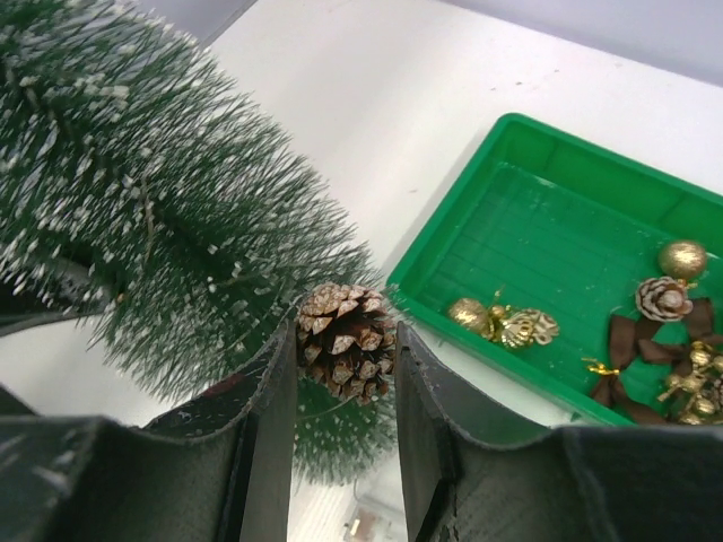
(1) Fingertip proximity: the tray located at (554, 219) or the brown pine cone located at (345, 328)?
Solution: The brown pine cone
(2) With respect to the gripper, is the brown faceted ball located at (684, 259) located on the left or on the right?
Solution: Right
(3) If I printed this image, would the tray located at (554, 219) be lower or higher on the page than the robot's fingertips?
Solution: Higher
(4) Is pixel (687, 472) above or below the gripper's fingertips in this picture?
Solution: Below
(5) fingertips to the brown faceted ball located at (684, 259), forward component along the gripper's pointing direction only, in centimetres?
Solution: 18.6 centimeters
